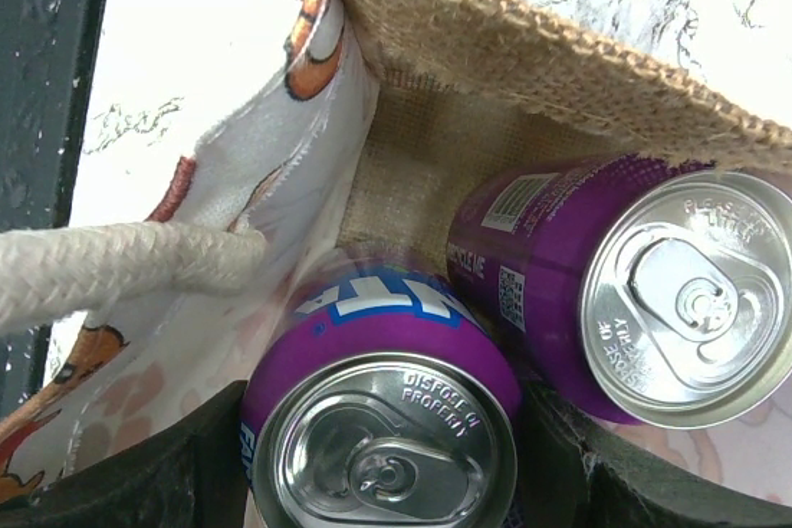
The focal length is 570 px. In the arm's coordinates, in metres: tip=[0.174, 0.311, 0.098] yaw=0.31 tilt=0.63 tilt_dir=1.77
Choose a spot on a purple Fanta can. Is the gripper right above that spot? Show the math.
Purple Fanta can: at (380, 403)
Going straight down, the gripper lands at: (387, 390)
Offset right in the image ≈ -0.003 m
Offset up in the image ≈ 0.015 m (as if seen from straight overhead; perspective puts the point's pixel below the landing spot)
Image right, in the arm's axes = (cos(yaw), sin(yaw)) = (cos(0.31), sin(0.31)) = (0.952, 0.305)
Image up, in the arm's axes = (-sin(yaw), cos(yaw)) = (-0.305, 0.952)
Move = offset right · image right + offset up · image up = -0.003 · (0.952, 0.305) + 0.015 · (-0.305, 0.952) = (-0.007, 0.013) m
Goal = tip + move = (0.174, 0.311) + (-0.007, 0.013) = (0.167, 0.324) m
Length of the move = √((-0.007)² + 0.013²) = 0.015 m
Lined up (within 0.02 m)? 0.015 < 0.02, so yes
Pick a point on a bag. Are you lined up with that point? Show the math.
Bag: at (387, 153)
Going straight down, the gripper lands at: (387, 390)
Offset right in the image ≈ 0.005 m
Offset up in the image ≈ 0.062 m
Image right, in the arm's axes = (cos(yaw), sin(yaw)) = (cos(0.31), sin(0.31)) = (0.952, 0.305)
Image up, in the arm's axes = (-sin(yaw), cos(yaw)) = (-0.305, 0.952)
Move = offset right · image right + offset up · image up = 0.005 · (0.952, 0.305) + 0.062 · (-0.305, 0.952) = (-0.014, 0.061) m
Goal = tip + move = (0.174, 0.311) + (-0.014, 0.061) = (0.160, 0.372) m
Length of the move = √((-0.014)² + 0.061²) = 0.063 m
Lined up (within 0.02 m)? 0.063 ≥ 0.02, so no
